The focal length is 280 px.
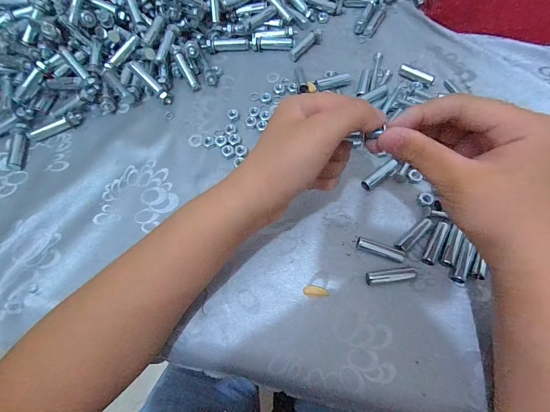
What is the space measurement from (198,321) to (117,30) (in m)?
0.333

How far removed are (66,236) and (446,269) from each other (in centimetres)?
34.5

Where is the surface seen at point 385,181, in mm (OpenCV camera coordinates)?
(108, -23, 269)

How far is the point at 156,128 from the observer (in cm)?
29.8

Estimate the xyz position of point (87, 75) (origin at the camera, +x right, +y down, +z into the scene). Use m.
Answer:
(-0.209, -0.145, 0.306)

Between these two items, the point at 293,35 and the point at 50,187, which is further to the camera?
the point at 293,35

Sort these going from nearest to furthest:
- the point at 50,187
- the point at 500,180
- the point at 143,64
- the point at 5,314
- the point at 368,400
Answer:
the point at 500,180, the point at 368,400, the point at 5,314, the point at 50,187, the point at 143,64

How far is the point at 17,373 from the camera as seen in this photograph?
0.174m

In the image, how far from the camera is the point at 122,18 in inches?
12.40

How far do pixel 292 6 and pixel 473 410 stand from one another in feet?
1.479

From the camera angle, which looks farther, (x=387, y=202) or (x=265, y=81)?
(x=265, y=81)

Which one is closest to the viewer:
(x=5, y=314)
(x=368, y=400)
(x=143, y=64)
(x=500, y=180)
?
(x=500, y=180)

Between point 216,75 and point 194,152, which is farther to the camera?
point 216,75

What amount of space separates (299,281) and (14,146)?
12.74 inches

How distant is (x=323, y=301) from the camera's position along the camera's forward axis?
231 mm

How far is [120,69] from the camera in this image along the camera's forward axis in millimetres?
317

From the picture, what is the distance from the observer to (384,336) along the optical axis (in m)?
0.220

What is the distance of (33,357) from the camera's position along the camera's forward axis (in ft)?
0.580

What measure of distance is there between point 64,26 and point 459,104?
40.4 cm

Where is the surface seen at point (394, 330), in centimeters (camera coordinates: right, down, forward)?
(9.6, 10.0, 22.1)

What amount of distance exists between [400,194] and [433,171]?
101 mm

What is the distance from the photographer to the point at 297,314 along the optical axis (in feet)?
0.741

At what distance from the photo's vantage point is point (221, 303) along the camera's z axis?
23.1 centimetres
